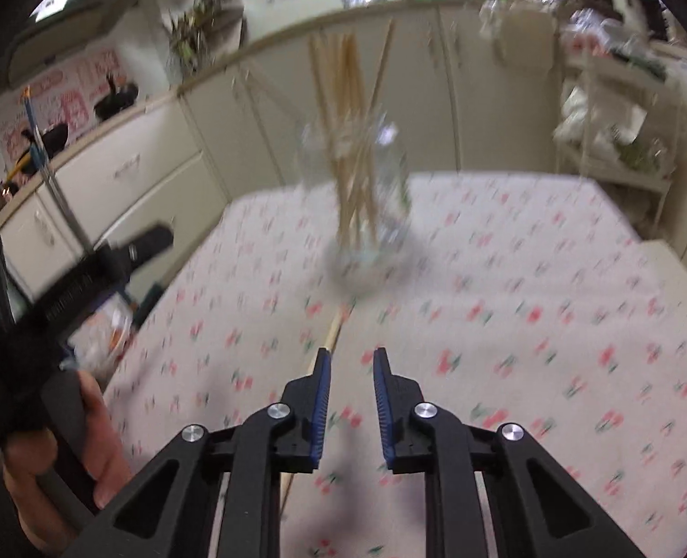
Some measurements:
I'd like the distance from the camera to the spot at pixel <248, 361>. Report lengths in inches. 7.6 in
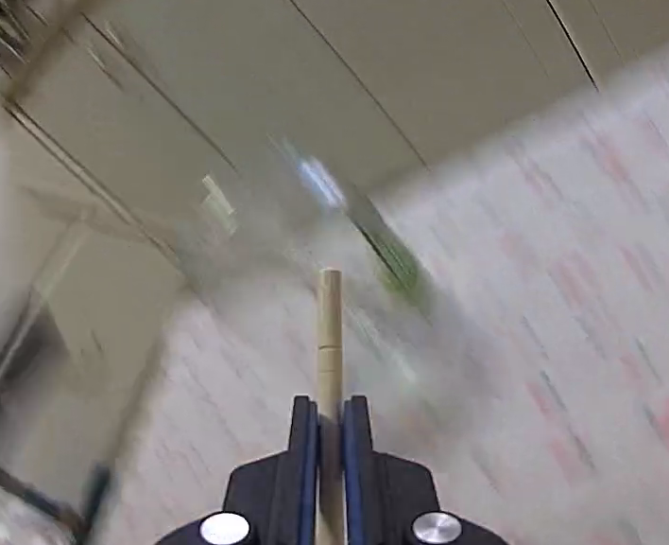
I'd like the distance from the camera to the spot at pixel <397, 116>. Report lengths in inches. 42.6 in
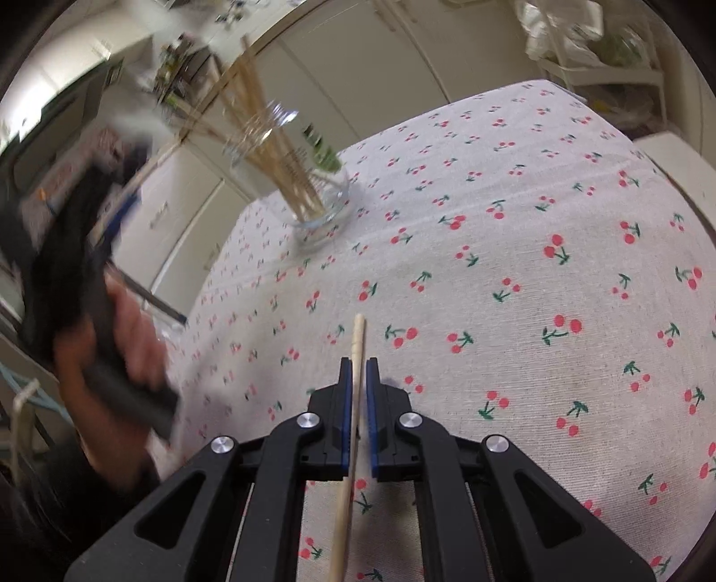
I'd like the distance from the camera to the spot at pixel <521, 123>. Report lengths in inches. 6.7 in
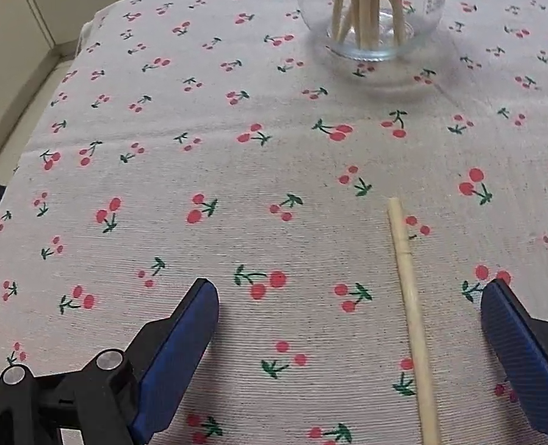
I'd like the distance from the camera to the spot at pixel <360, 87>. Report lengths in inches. 7.1 in
